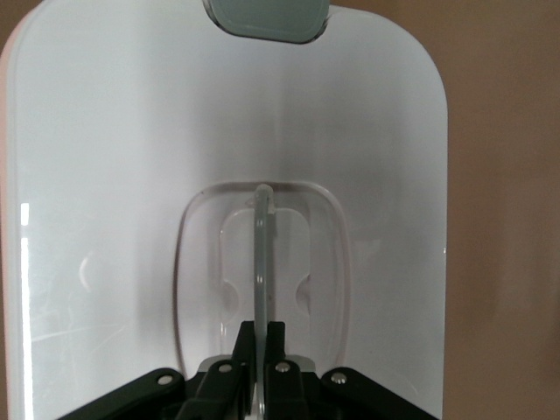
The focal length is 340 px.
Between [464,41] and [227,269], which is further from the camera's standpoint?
[464,41]

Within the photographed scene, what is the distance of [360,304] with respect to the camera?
209 mm

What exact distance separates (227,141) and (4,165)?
10.6cm

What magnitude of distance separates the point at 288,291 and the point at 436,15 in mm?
344

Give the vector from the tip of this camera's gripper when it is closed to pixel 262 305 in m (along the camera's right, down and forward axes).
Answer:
(0.000, -0.016, 0.008)

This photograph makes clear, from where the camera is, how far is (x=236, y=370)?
0.382 ft

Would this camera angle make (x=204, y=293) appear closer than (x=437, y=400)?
Yes

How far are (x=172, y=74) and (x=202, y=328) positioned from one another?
14.3 cm

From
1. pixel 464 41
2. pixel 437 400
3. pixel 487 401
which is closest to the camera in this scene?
pixel 437 400

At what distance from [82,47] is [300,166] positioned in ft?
0.424

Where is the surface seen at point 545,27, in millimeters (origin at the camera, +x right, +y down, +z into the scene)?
(305, -216, 392)

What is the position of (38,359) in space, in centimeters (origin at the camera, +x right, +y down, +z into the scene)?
(-11.8, 7.0, 16.3)

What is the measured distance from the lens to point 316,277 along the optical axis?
0.207m

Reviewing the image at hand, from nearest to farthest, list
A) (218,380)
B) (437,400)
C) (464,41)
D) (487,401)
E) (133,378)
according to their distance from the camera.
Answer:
(218,380), (133,378), (437,400), (464,41), (487,401)

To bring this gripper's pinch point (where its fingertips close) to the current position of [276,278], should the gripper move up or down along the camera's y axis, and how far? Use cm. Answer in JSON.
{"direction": "up", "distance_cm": 2.4}

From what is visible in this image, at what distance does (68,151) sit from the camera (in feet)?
0.551

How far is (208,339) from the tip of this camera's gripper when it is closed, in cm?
4.4

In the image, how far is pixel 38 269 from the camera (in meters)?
0.163

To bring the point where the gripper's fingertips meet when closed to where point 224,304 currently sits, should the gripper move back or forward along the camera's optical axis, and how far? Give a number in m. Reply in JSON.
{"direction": "forward", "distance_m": 0.029}

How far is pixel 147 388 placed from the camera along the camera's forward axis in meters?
0.105

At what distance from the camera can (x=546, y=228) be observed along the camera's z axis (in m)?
0.414

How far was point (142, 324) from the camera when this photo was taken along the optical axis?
0.185m

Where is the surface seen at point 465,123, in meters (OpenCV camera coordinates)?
(0.205, -0.101, 0.378)

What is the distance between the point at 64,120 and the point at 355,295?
0.610 ft

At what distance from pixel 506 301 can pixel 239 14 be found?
0.428 metres

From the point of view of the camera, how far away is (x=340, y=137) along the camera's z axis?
0.208 metres

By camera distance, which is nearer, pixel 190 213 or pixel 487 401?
pixel 190 213
